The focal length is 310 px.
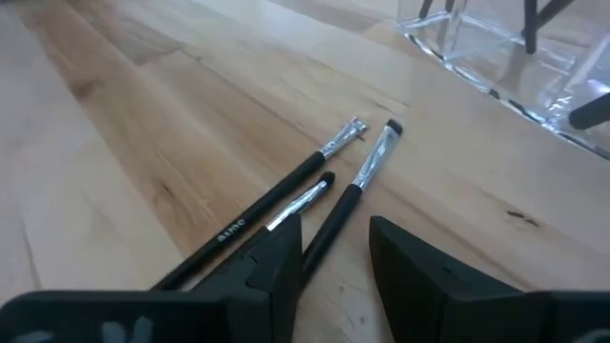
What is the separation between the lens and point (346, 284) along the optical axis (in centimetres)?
10.0

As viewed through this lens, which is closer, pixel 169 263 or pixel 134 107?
pixel 169 263

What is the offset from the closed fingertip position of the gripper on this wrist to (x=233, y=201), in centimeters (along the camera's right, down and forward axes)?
(-3.9, -0.7, 1.5)

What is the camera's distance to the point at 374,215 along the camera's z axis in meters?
0.116

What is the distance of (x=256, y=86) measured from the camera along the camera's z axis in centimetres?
17.4

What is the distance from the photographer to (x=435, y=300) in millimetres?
63

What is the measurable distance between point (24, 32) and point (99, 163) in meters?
0.189

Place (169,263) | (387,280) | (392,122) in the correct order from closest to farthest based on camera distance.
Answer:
(387,280) → (169,263) → (392,122)

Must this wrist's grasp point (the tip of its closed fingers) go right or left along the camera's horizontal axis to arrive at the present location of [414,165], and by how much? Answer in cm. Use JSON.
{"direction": "right", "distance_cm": 3.5}

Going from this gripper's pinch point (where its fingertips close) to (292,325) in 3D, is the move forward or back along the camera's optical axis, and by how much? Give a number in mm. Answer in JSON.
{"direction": "back", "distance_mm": 26}

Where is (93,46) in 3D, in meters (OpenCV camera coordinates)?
(-0.150, -0.090, 0.218)

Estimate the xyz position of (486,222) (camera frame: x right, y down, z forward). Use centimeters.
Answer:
(6.5, 1.8, 11.1)

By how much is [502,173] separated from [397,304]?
0.258 ft

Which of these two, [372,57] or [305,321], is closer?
[305,321]

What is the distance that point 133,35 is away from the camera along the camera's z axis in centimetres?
22.5

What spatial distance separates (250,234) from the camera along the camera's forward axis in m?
0.115

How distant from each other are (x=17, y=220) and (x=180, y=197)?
66mm

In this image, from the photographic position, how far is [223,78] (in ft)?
0.594

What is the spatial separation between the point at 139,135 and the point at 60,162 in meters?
0.037

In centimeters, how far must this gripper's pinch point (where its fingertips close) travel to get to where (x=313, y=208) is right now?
1.5

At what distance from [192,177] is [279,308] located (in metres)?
0.085

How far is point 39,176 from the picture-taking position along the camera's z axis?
139 mm

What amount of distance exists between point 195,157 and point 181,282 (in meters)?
0.058

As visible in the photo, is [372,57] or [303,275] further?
[372,57]

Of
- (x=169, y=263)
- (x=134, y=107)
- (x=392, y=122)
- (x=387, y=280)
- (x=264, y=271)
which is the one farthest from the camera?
(x=134, y=107)

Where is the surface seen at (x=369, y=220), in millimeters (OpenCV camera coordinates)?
(24, 18, 115)

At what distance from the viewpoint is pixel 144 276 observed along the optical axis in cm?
10.6
